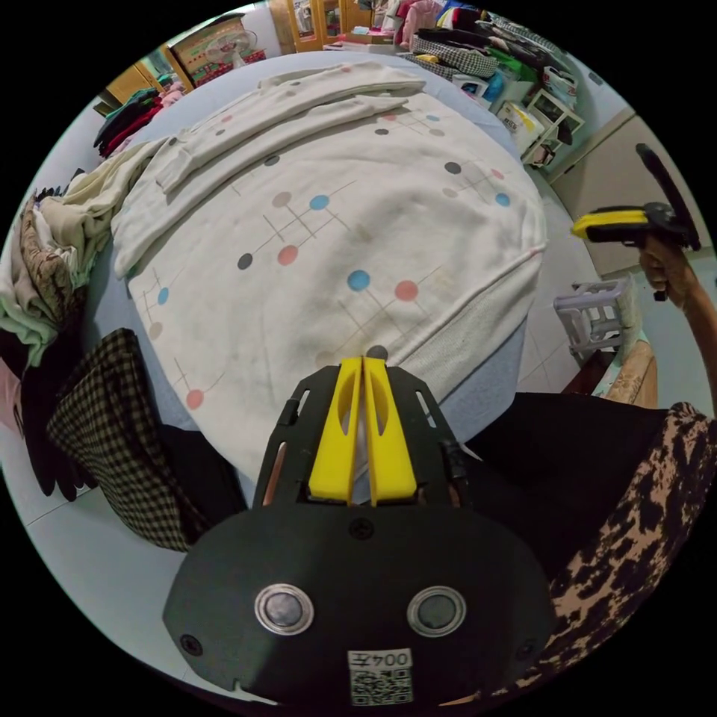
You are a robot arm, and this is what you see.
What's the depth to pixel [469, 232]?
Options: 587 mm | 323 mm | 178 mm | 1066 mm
178 mm
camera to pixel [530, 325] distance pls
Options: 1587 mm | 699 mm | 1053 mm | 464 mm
1053 mm
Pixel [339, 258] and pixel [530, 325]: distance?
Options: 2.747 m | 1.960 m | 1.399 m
1.399 m
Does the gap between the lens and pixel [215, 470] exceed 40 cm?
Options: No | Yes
No
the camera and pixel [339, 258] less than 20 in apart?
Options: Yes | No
Yes
